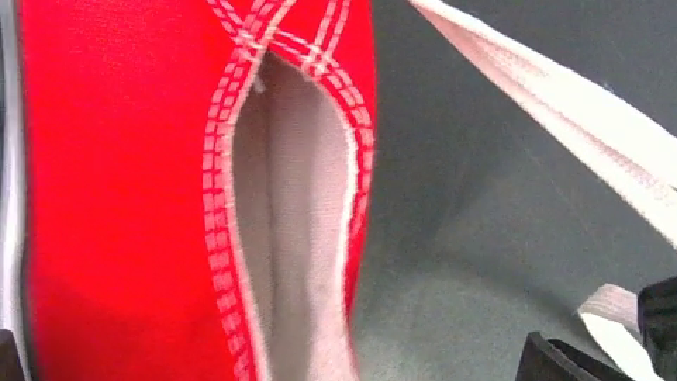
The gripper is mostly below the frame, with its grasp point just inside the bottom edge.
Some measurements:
In gripper coordinates, how is the red sneaker at pixel x=190, y=51 offset from the fingertips? Measure in cm.
Answer:
Left: 1.5 cm; up: 4.8 cm; forward: 3.1 cm.
